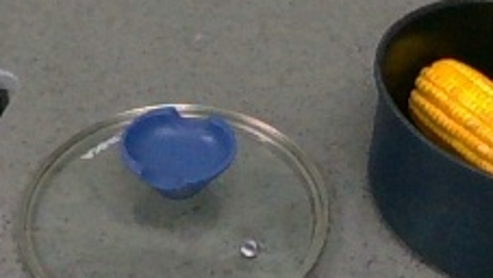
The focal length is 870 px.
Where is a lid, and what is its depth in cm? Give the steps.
Pixel: (148, 261)
Endpoints: (20, 222), (326, 222)
Size in the image = 326 - 20 = 306 px
Actual size ~ 16.6 cm
Depth = focal length * actual size / size in the image = 870 * 16.6 / 306 = 47.2 cm
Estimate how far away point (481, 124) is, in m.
0.480
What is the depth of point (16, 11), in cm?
65.0
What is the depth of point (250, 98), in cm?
57.6
